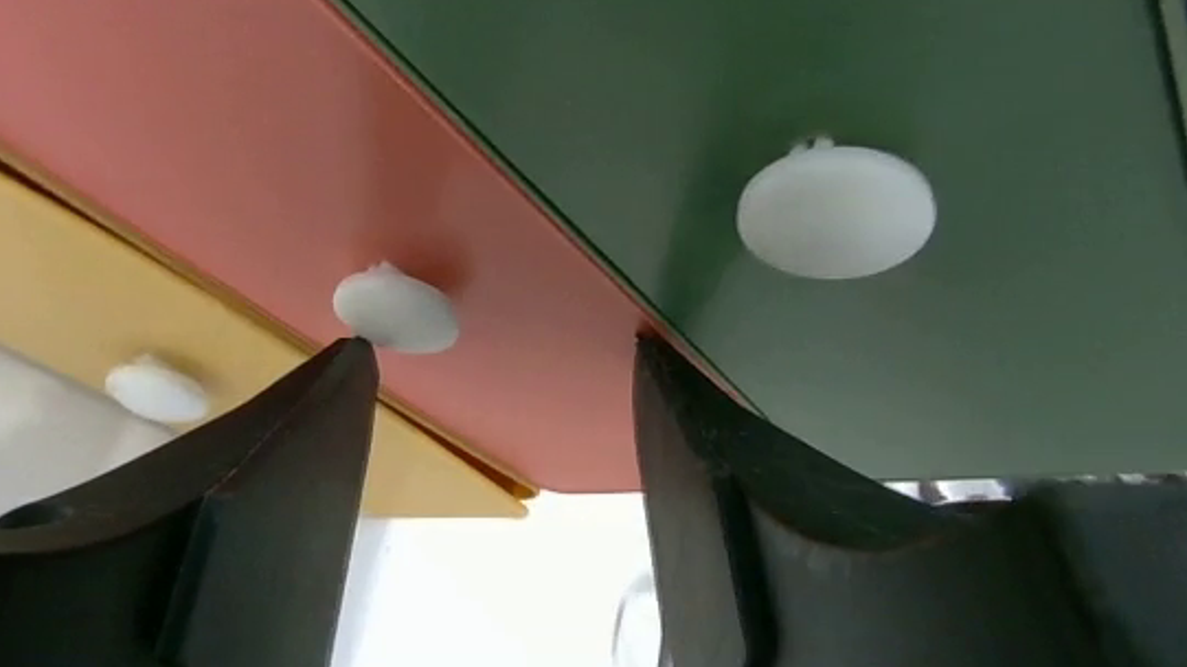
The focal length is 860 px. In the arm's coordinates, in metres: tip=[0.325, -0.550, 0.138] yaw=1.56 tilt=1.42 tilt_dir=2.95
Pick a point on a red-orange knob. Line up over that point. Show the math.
Red-orange knob: at (396, 308)
Spot straight below the gripper: (496, 358)
Offset right in the picture ≈ -0.021 m
Offset up in the picture ≈ 0.003 m
Picture right, in the arm's axes = (cos(yaw), sin(yaw)) = (cos(1.56), sin(1.56)) = (0.011, 1.000)
Picture up, in the arm's axes = (-sin(yaw), cos(yaw)) = (-1.000, 0.011)
Move = offset right × picture right + offset up × picture up = -0.021 × (0.011, 1.000) + 0.003 × (-1.000, 0.011) = (-0.003, -0.021) m
Goal = tip + move = (0.325, -0.550) + (-0.003, -0.021) = (0.322, -0.571) m
Length of the move = √((-0.003)² + (-0.021)²) = 0.021 m
Lined up before the move (within 0.02 m)? 0.021 ≥ 0.02, so no
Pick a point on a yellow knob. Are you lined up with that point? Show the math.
Yellow knob: at (154, 387)
Spot straight below the gripper: (496, 358)
Offset right in the picture ≈ -0.022 m
Offset up in the picture ≈ 0.005 m (as if seen from straight overhead; perspective puts the point's pixel below the landing spot)
Picture right, in the arm's axes = (cos(yaw), sin(yaw)) = (cos(1.56), sin(1.56)) = (0.011, 1.000)
Picture up, in the arm's axes = (-sin(yaw), cos(yaw)) = (-1.000, 0.011)
Move = offset right × picture right + offset up × picture up = -0.022 × (0.011, 1.000) + 0.005 × (-1.000, 0.011) = (-0.005, -0.022) m
Goal = tip + move = (0.325, -0.550) + (-0.005, -0.022) = (0.320, -0.572) m
Length of the move = √((-0.005)² + (-0.022)²) = 0.023 m
Lined up (within 0.02 m)? 0.023 ≥ 0.02, so no
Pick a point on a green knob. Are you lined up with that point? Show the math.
Green knob: at (834, 211)
Spot straight below the gripper: (496, 358)
Offset right in the picture ≈ -0.021 m (as if seen from straight overhead; perspective puts the point's pixel right of the landing spot)
Offset up in the picture ≈ -0.005 m (as if seen from straight overhead; perspective puts the point's pixel above the landing spot)
Picture right, in the arm's axes = (cos(yaw), sin(yaw)) = (cos(1.56), sin(1.56)) = (0.011, 1.000)
Picture up, in the arm's axes = (-sin(yaw), cos(yaw)) = (-1.000, 0.011)
Move = offset right × picture right + offset up × picture up = -0.021 × (0.011, 1.000) + (-0.005) × (-1.000, 0.011) = (0.005, -0.021) m
Goal = tip + move = (0.325, -0.550) + (0.005, -0.021) = (0.330, -0.571) m
Length of the move = √(0.005² + (-0.021)²) = 0.022 m
Lined up (within 0.02 m)? 0.022 ≥ 0.02, so no
